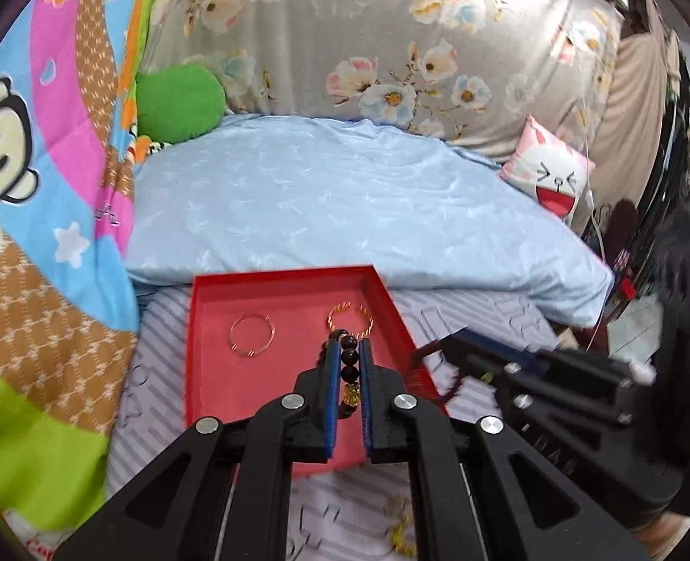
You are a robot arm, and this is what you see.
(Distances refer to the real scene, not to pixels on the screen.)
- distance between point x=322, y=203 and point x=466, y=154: 84 centimetres
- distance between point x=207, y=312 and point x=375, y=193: 42 centimetres
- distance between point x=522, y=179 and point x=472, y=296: 79 centimetres
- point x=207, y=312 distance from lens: 33 centimetres
